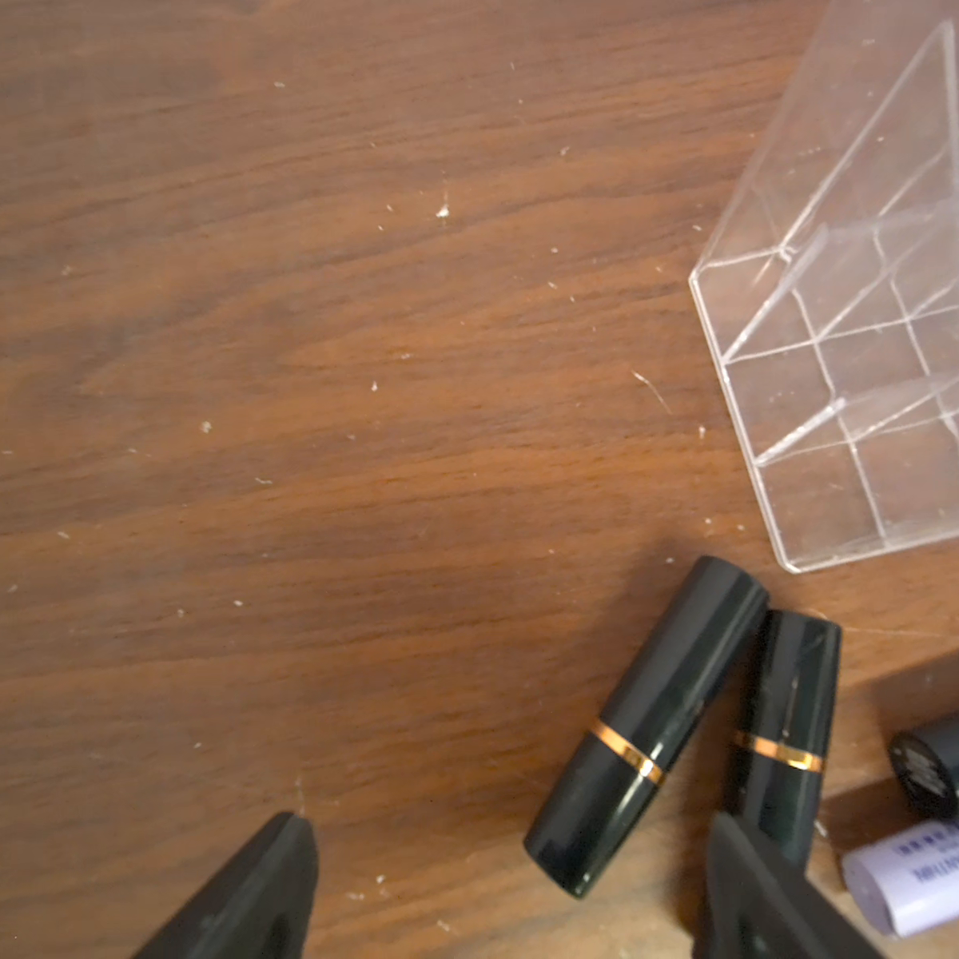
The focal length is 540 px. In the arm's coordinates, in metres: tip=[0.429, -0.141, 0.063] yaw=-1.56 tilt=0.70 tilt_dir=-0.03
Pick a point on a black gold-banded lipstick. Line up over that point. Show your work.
Black gold-banded lipstick: pixel (639, 734)
Where the gripper would land: (498, 774)
Error right in the picture ~ 0.032 m
Error up in the picture ~ 0.011 m
Picture right, in the arm's axes = (cos(yaw), sin(yaw)) = (cos(-1.56), sin(-1.56)) = (0.011, -1.000)
Picture up, in the arm's axes = (-sin(yaw), cos(yaw)) = (1.000, 0.011)
Move = error right * picture right + error up * picture up = 0.032 * (0.011, -1.000) + 0.011 * (1.000, 0.011) = (0.011, -0.032) m
New position = tip + move = (0.429, -0.141) + (0.011, -0.032) = (0.440, -0.173) m
Distance to move = sqrt(0.011**2 + (-0.032)**2) = 0.034 m
Lined up before the move (within 0.02 m)? 0.034 >= 0.02, so no
